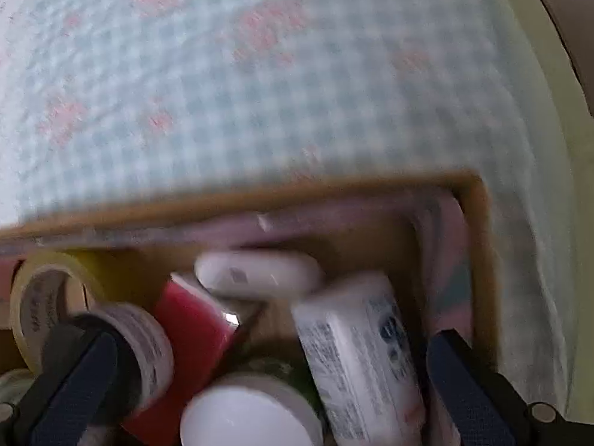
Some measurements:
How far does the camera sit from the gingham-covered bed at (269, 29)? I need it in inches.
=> I'd estimate 8.1in.
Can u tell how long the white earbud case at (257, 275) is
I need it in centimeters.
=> 6.3cm or so.
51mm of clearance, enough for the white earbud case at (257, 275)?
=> Yes.
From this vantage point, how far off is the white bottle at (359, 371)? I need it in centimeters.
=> It's 14.5cm away.
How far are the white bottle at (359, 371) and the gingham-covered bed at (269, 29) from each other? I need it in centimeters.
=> approx 20.0cm
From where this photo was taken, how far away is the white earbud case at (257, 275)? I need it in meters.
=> Roughly 0.167m from the viewpoint.
